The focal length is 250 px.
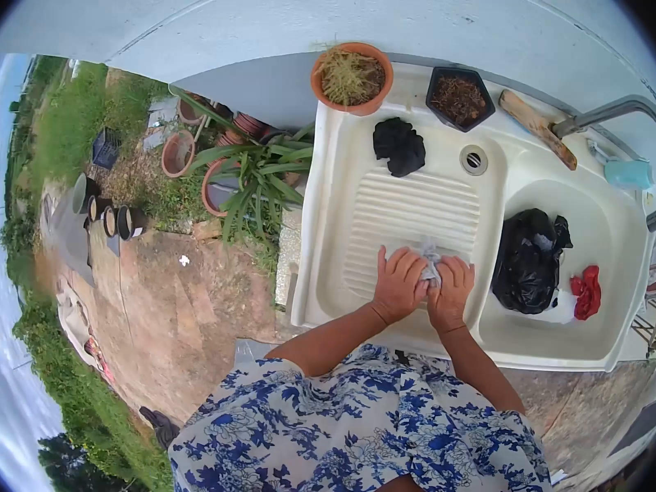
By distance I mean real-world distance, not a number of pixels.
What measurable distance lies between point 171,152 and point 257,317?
1.43 m

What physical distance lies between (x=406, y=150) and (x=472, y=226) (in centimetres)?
21.3

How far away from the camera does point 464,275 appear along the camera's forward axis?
0.42 meters

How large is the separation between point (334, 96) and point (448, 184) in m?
0.30

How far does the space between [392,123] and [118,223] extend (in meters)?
2.31

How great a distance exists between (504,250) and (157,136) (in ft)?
8.33

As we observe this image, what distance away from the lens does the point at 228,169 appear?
3.498 ft

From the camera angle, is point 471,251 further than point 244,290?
No

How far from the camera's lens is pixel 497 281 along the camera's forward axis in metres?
0.52

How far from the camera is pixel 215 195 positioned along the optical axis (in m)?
1.38

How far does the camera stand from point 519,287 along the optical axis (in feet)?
1.59

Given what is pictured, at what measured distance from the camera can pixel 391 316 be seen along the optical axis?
1.412 ft

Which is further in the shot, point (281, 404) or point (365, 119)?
point (365, 119)

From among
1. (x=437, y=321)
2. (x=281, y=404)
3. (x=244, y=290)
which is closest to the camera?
(x=281, y=404)

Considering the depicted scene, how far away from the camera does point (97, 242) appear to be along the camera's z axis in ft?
7.65

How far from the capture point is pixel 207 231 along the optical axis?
5.242 feet

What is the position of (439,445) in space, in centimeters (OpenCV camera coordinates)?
(11.1, 18.9, 16.8)

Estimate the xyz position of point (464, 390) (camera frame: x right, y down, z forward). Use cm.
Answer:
(20.2, 20.6, 28.4)

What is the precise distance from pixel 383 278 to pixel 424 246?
4.47 inches

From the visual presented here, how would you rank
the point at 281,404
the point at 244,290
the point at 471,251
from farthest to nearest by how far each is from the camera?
the point at 244,290, the point at 471,251, the point at 281,404

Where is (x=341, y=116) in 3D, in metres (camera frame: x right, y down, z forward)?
(0.028, -0.256, 0.452)

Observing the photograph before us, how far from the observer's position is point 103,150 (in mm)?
1956
